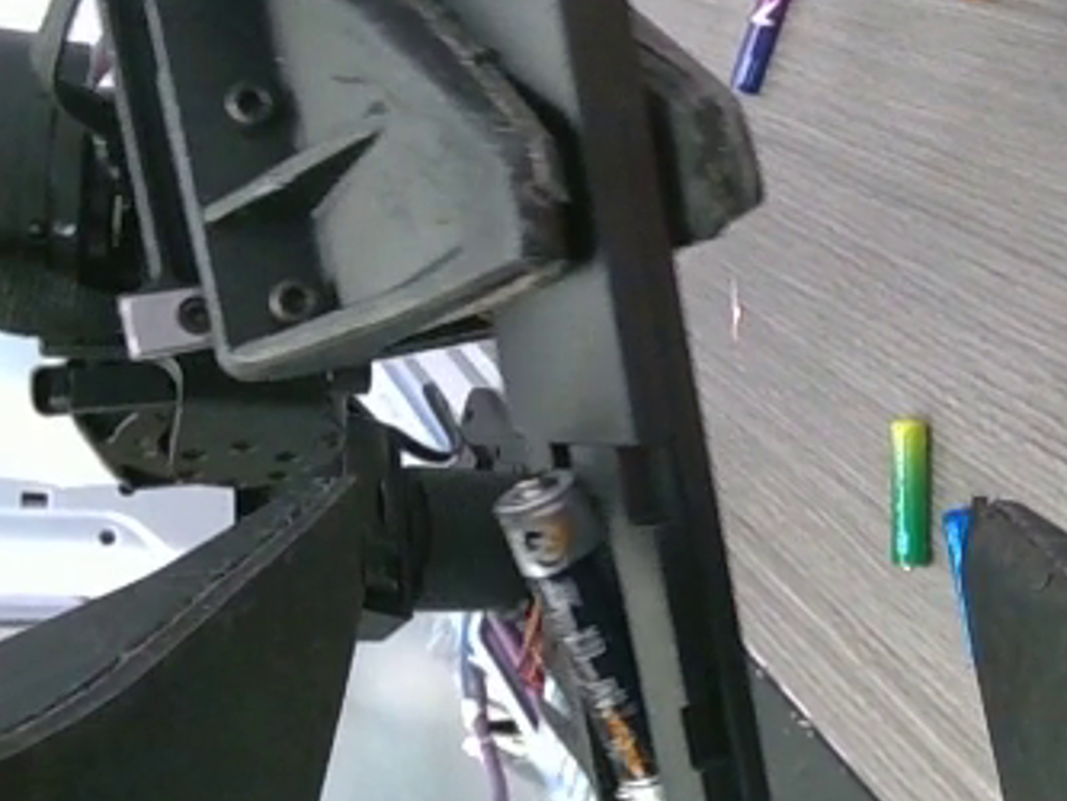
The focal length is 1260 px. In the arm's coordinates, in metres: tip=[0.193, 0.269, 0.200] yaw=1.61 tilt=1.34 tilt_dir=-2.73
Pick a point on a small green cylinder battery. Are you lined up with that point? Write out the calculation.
Small green cylinder battery: at (911, 491)
Where the gripper would land, going straight down: (660, 512)
Error right in the image ≈ -0.141 m, ignoring height (the point only appears right of the landing spot because of the viewpoint)
Error up in the image ≈ 0.037 m
Image right, in the arm's axes = (cos(yaw), sin(yaw)) = (cos(1.61), sin(1.61)) = (-0.039, 0.999)
Image up, in the arm's axes = (-sin(yaw), cos(yaw)) = (-0.999, -0.039)
Move = error right × image right + error up × image up = -0.141 × (-0.039, 0.999) + 0.037 × (-0.999, -0.039) = (-0.031, -0.142) m
Goal = tip + move = (0.193, 0.269) + (-0.031, -0.142) = (0.162, 0.127) m
Length of the move = √((-0.031)² + (-0.142)²) = 0.145 m
Lined up (within 0.02 m)? 0.145 ≥ 0.02, so no
